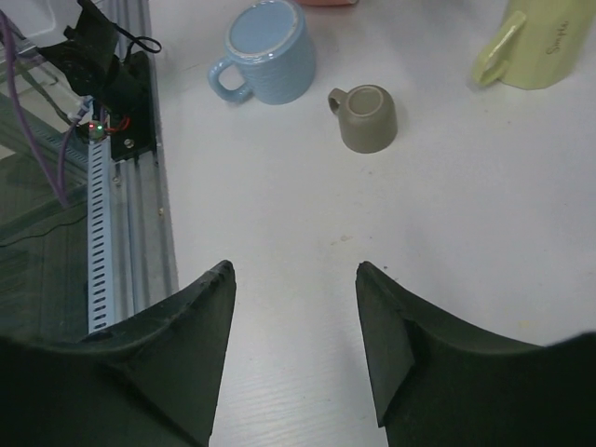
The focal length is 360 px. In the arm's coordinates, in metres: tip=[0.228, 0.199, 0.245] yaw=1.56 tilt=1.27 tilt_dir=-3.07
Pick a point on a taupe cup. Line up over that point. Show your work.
Taupe cup: pixel (365, 111)
Where the gripper would land: (359, 326)
Offset right in the image ~ 0.026 m
Offset up in the image ~ 0.214 m
Image right, in the arm's axes = (cos(yaw), sin(yaw)) = (cos(1.56), sin(1.56)) = (0.011, 1.000)
Image up, in the arm's axes = (-sin(yaw), cos(yaw)) = (-1.000, 0.011)
Move = offset right * image right + offset up * image up = 0.026 * (0.011, 1.000) + 0.214 * (-1.000, 0.011) = (-0.214, 0.028) m
Goal = tip + move = (0.228, 0.199) + (-0.214, 0.028) = (0.014, 0.227) m
Length of the move = sqrt((-0.214)**2 + 0.028**2) = 0.216 m
Lined up already (within 0.02 m)? 0.216 >= 0.02, so no
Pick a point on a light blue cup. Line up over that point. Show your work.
Light blue cup: pixel (270, 48)
Where the gripper would land: (359, 326)
Offset right in the image ~ -0.071 m
Offset up in the image ~ 0.295 m
Image right, in the arm's axes = (cos(yaw), sin(yaw)) = (cos(1.56), sin(1.56)) = (0.011, 1.000)
Image up, in the arm's axes = (-sin(yaw), cos(yaw)) = (-1.000, 0.011)
Move = offset right * image right + offset up * image up = -0.071 * (0.011, 1.000) + 0.295 * (-1.000, 0.011) = (-0.296, -0.068) m
Goal = tip + move = (0.228, 0.199) + (-0.296, -0.068) = (-0.068, 0.131) m
Length of the move = sqrt((-0.296)**2 + (-0.068)**2) = 0.304 m
Lined up already (within 0.02 m)? 0.304 >= 0.02, so no
